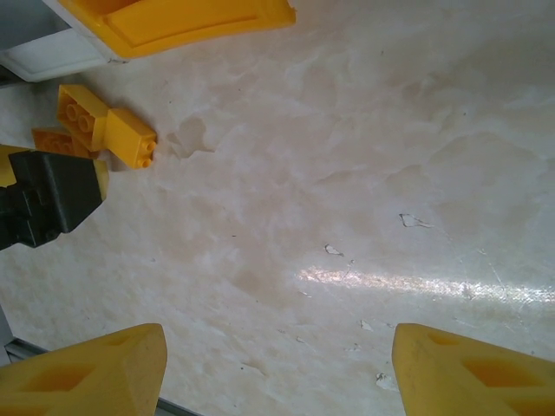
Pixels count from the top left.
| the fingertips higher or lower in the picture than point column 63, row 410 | Higher. |
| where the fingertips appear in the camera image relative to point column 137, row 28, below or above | Below. |
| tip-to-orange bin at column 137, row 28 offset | 0.076 meters to the left, 0.082 meters up, 0.140 meters forward. |
